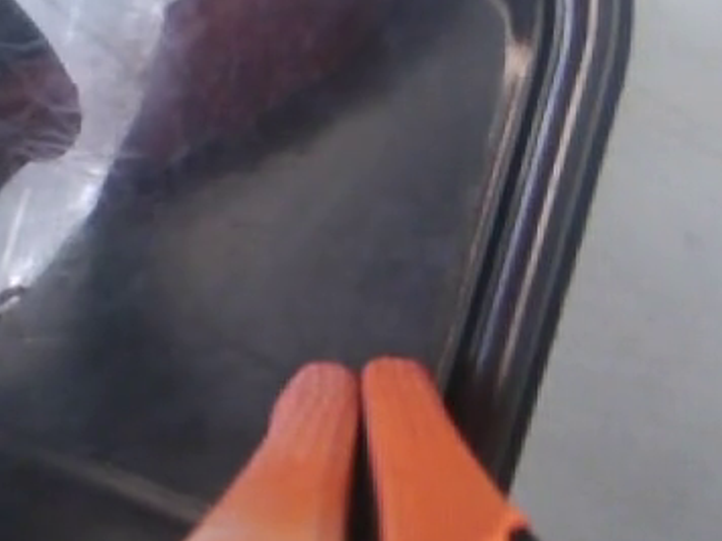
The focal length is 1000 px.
In this image, the dark red sausage near (274, 13) is behind pixel (396, 527) by roughly 9 centimetres.
Of pixel (339, 489) and pixel (313, 177), the one farther from the camera is pixel (313, 177).
From where the picture was taken, pixel (5, 155) is about 18 centimetres away.
The Euclidean distance from the dark red sausage near (274, 13) to pixel (396, 527) measures 11 centimetres.
Pixel (9, 250) is at a depth of 19 centimetres.
